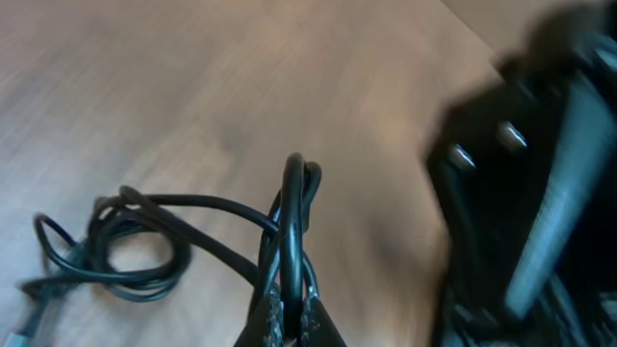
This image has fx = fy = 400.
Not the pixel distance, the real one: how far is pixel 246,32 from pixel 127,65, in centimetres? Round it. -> 15
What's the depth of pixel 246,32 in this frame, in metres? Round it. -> 0.48
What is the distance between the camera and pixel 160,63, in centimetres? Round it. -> 41
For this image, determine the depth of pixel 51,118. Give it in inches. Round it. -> 13
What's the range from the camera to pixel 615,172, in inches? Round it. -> 6
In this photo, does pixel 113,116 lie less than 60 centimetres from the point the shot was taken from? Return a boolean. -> true
